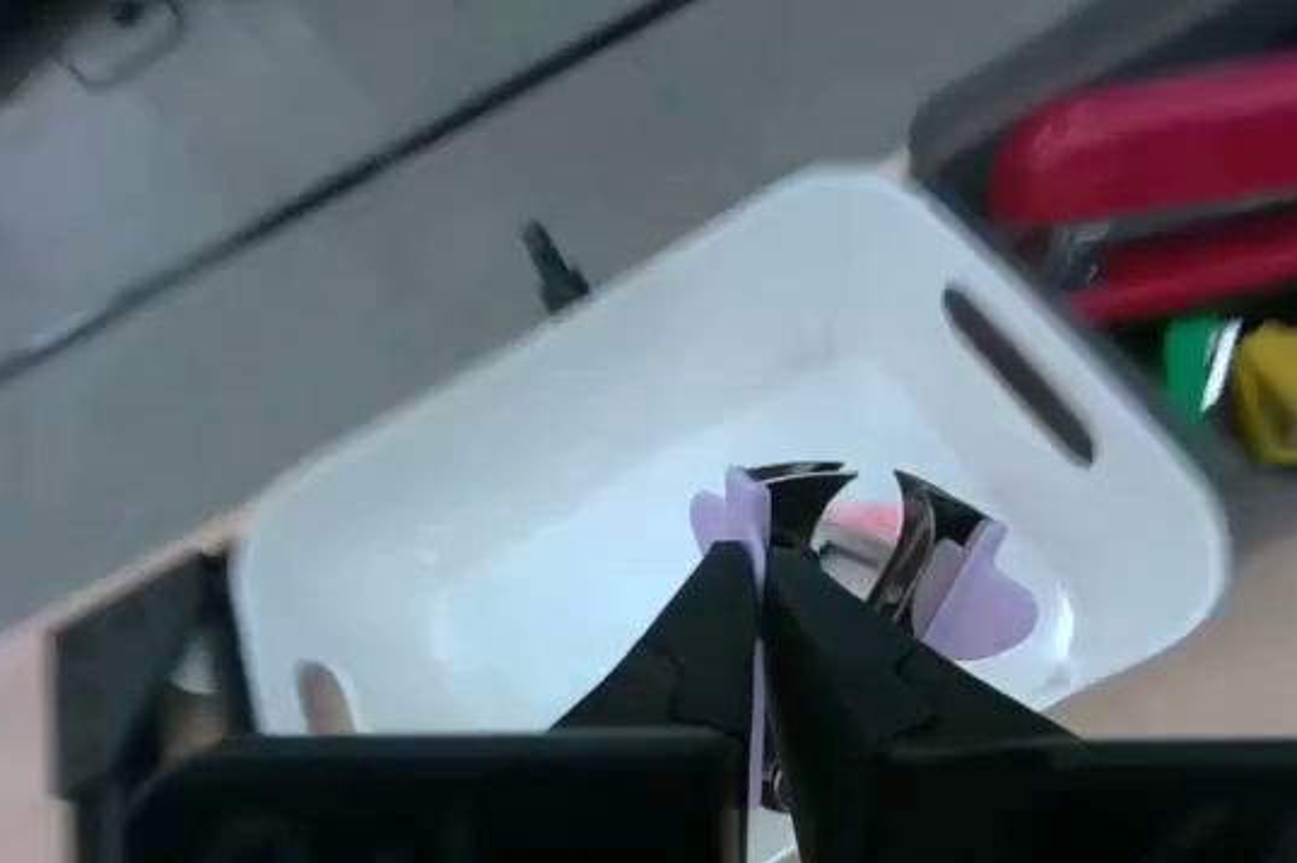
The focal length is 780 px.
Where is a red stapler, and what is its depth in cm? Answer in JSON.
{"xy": [1218, 182], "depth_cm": 20.7}
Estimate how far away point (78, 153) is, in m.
2.035
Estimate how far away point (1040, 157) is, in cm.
20.8
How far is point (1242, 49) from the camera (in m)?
0.232
